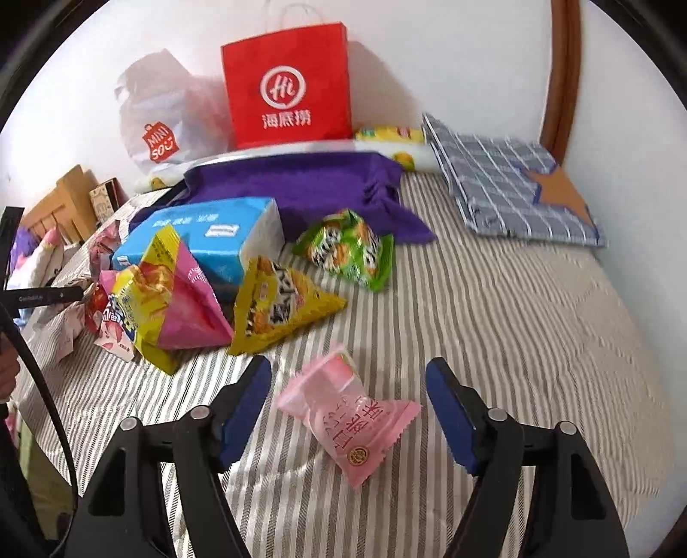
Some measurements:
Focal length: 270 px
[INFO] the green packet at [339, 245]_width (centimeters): 5.1
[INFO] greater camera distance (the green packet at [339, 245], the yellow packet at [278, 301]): green packet
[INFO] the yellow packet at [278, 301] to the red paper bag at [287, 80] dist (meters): 0.420
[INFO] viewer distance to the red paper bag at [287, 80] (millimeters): 340
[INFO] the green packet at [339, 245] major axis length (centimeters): 7.5
